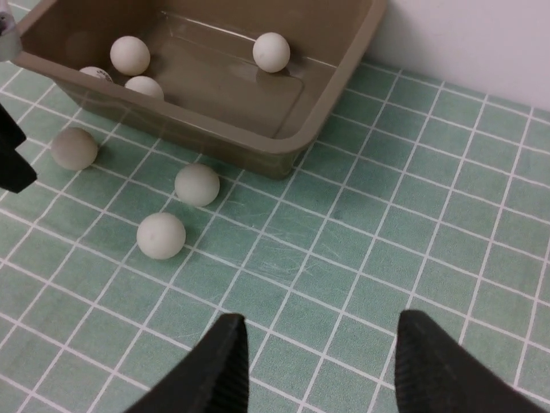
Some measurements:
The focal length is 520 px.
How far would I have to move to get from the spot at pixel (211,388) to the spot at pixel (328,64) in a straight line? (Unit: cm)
53.5 cm
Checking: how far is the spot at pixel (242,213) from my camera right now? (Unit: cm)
48.5 cm
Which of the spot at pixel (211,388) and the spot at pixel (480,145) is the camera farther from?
The spot at pixel (480,145)
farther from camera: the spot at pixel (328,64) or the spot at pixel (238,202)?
The spot at pixel (328,64)
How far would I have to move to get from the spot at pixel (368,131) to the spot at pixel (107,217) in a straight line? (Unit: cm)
26.9 cm
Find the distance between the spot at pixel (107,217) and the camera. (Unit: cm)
48.7 cm
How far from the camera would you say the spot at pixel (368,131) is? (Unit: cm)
53.4 cm
